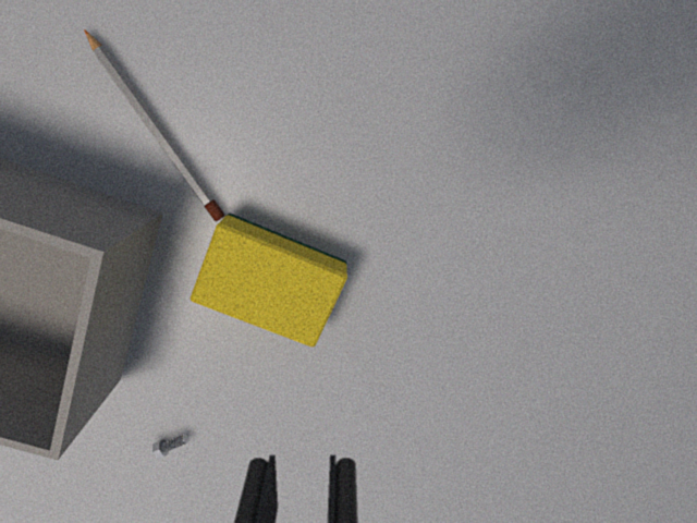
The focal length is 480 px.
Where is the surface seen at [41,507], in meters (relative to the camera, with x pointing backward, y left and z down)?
(-0.413, 0.262, 0.210)

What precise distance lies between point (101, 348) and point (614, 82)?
1.199ft

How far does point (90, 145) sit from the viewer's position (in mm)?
317

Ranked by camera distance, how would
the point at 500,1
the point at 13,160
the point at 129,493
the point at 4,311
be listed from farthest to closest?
1. the point at 129,493
2. the point at 4,311
3. the point at 13,160
4. the point at 500,1

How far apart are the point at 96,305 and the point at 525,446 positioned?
1.118 ft

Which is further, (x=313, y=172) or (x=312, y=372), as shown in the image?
(x=312, y=372)

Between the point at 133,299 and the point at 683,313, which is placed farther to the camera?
the point at 683,313

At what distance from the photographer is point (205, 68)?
302 mm

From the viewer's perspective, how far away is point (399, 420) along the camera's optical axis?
15.33 inches

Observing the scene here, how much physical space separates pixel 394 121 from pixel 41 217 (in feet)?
0.702

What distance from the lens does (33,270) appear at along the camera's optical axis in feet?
1.118

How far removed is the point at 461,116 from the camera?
314 mm

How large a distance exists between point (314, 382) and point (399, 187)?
16.5 centimetres

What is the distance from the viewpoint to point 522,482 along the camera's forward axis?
0.412 metres

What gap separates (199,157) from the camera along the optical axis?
0.320 m

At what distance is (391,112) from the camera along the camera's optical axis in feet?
1.026

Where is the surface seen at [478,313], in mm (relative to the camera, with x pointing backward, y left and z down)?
(-360, -97, 39)

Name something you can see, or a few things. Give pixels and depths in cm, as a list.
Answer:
- sponge [269,280]: 31.5 cm
- bolt [168,446]: 38.3 cm
- pencil [155,128]: 30.6 cm
